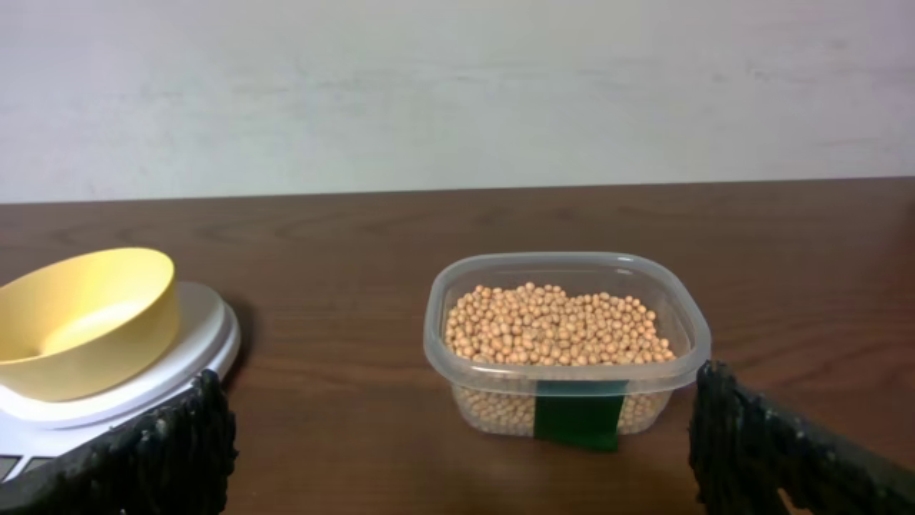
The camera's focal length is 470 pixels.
how far should the hand go to the side and up or down to be in front of the white scale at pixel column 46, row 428
[centimetres] Return JSON. Use signs: + is right and down.
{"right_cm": -24.2, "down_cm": 13.6}

Need to know: does aligning with the pale-yellow bowl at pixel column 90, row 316 require a leftward move of the jaws? Return JSON.
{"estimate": true}

Please tell me the depth of the white scale as seen from the camera. [centimetres] Return JSON.
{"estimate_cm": 27.3}

